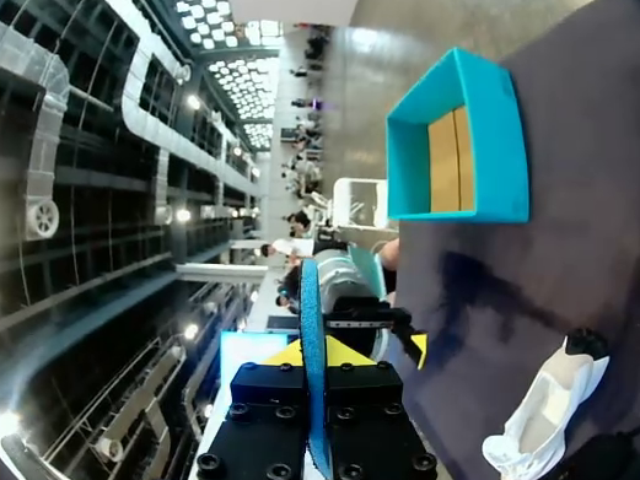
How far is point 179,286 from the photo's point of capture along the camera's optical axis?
261.11 inches

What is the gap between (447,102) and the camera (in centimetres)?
50.2

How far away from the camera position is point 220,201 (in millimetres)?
7926

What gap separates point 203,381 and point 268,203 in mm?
5851

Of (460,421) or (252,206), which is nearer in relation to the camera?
(460,421)

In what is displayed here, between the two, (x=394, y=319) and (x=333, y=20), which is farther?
(x=333, y=20)

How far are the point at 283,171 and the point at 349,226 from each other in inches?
241.92

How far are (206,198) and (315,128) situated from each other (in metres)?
4.081

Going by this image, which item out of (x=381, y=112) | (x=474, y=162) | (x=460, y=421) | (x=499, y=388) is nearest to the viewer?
(x=474, y=162)

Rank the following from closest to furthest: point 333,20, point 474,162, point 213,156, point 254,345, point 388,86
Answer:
point 474,162, point 254,345, point 388,86, point 333,20, point 213,156

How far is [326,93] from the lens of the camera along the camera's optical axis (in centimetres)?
665.7

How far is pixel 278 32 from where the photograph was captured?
5844mm

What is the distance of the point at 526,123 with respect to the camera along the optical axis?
314mm

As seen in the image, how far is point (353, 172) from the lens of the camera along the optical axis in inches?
181.20

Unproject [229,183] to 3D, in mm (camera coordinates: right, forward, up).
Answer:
(-2948, 7920, 1842)

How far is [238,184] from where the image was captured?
26.357ft

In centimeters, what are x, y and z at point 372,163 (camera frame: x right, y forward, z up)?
(77.5, 363.6, 111.8)

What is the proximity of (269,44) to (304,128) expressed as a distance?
3.071 metres

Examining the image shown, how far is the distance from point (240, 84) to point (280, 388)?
913.9 centimetres

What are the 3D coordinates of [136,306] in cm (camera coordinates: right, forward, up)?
(-422.8, 475.1, -152.2)

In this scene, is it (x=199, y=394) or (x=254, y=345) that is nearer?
(x=254, y=345)

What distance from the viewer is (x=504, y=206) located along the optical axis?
32.5 centimetres

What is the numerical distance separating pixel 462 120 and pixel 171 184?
7619 millimetres
